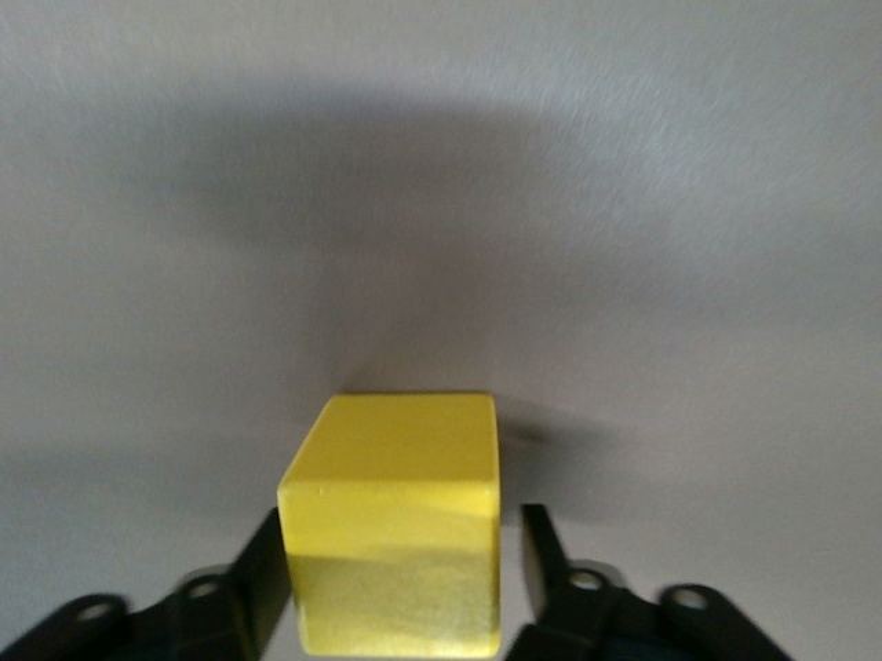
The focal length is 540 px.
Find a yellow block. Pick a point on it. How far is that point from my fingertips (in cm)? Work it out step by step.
Where the fingertips would meet: at (409, 526), depth ≈ 16.4 cm
Yellow block: at (390, 485), depth ≈ 11.5 cm
Forward = object depth - fingertip depth = 11.5 - 16.4 = -4.9 cm
Right of the fingertips ≈ -0.1 cm
Down from the fingertips ≈ -2.7 cm
Distance = √(forward² + right² + down²) = √((-4.9)² + (-0.1)² + (-2.7)²) = 5.6 cm
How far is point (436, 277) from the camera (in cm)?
14.5
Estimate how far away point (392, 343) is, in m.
0.152
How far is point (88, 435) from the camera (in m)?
0.167
